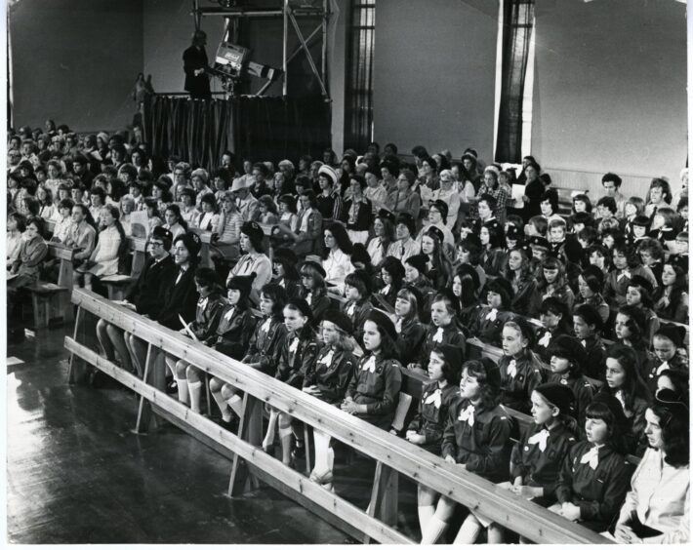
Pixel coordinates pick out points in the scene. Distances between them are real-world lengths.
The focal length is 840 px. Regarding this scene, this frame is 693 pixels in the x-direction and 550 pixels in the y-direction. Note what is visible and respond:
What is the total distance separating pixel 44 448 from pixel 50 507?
0.92 metres

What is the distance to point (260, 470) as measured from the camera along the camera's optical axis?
17.4ft

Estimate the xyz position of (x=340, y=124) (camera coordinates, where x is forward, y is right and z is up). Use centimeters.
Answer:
(1551, -12, 279)

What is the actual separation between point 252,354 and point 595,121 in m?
7.04

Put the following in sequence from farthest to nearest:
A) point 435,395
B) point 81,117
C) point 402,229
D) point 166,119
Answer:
point 81,117, point 166,119, point 402,229, point 435,395

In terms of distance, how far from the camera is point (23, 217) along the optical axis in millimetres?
9641

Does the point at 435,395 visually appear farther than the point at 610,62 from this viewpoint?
No

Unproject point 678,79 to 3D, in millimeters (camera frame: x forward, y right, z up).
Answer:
(10078, 3990, 2349)

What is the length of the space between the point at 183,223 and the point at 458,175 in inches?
165

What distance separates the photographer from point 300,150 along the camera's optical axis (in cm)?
1490

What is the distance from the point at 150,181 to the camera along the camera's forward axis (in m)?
11.6

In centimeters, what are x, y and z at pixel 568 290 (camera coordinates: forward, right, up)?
(682, 180, -12)

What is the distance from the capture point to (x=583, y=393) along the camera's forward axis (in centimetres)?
493

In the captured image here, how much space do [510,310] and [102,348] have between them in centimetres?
340

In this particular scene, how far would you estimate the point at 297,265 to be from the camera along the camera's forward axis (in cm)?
813

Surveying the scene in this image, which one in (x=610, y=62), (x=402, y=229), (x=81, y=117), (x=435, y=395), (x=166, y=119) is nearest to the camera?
(x=435, y=395)

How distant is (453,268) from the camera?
7.85 metres

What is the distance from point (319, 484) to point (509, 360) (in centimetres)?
143

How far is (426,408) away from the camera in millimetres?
4891

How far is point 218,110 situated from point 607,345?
31.6 feet

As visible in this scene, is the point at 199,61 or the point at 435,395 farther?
the point at 199,61

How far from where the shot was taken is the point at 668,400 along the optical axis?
4078 millimetres

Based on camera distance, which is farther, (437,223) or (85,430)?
(437,223)
